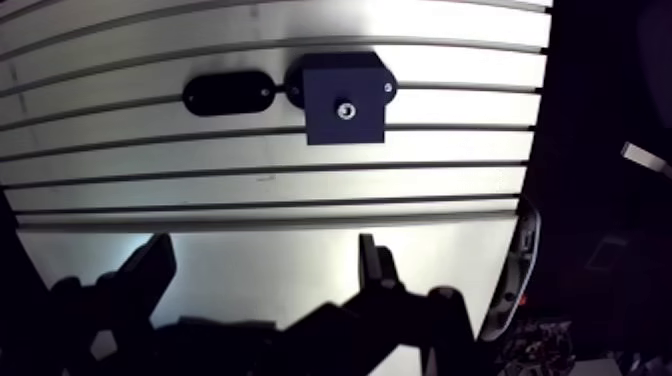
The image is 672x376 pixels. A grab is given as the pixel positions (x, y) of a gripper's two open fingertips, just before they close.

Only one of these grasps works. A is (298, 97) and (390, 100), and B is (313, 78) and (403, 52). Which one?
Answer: A

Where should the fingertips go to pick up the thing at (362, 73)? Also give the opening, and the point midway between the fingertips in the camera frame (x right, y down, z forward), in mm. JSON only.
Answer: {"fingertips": [[297, 100], [390, 98]], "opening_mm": 90, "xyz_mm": [12, -96, 360]}

